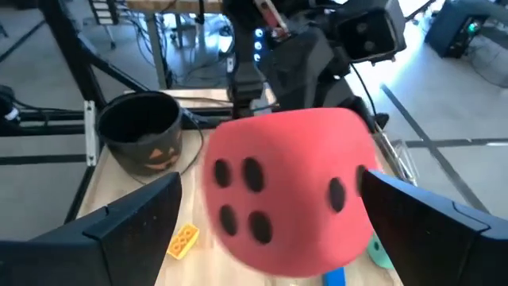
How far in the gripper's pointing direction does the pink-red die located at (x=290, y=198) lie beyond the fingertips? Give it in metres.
About 0.006 metres.
